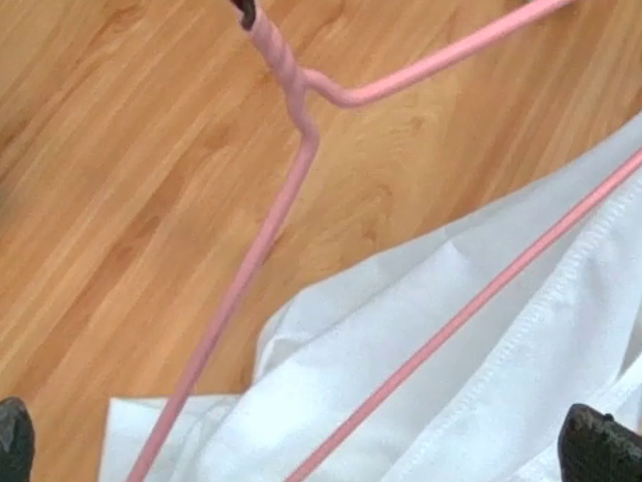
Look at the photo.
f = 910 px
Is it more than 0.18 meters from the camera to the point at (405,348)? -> Yep
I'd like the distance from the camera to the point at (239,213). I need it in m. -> 0.478
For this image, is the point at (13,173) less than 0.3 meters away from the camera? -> Nope
